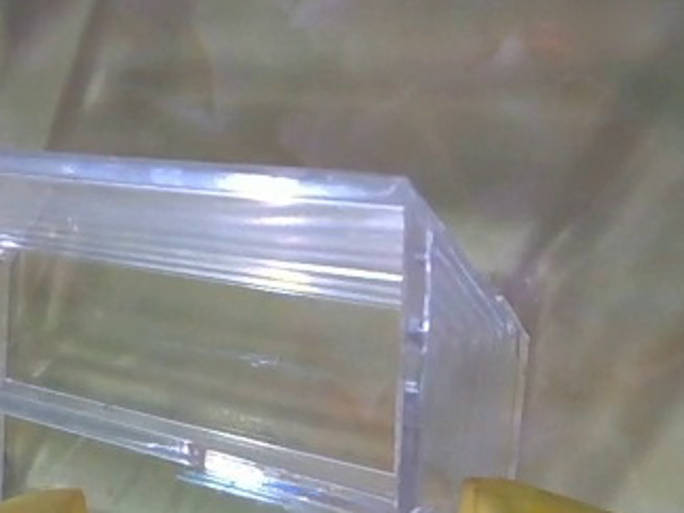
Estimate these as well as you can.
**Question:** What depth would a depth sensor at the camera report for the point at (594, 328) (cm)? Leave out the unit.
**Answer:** 12.9

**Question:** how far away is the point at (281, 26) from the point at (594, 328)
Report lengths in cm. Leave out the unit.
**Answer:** 7.1

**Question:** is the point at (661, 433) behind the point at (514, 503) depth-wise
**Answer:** yes

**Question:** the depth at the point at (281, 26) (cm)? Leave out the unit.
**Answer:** 14.1

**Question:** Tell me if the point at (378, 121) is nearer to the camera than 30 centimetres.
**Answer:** yes

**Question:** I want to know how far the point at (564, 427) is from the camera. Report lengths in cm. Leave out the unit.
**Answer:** 13.2

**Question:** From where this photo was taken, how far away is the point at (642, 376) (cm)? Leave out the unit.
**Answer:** 12.7

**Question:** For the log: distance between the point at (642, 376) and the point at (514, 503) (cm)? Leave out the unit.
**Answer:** 5.0

